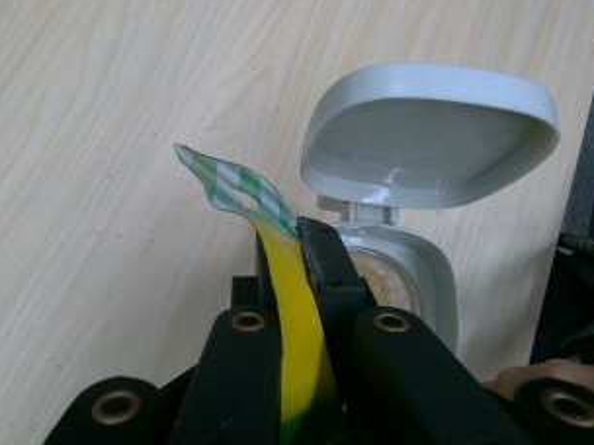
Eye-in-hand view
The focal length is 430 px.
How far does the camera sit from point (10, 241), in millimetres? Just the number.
256
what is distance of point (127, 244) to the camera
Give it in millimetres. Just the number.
267
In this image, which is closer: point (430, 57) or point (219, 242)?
point (219, 242)
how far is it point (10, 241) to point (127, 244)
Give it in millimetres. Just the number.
75
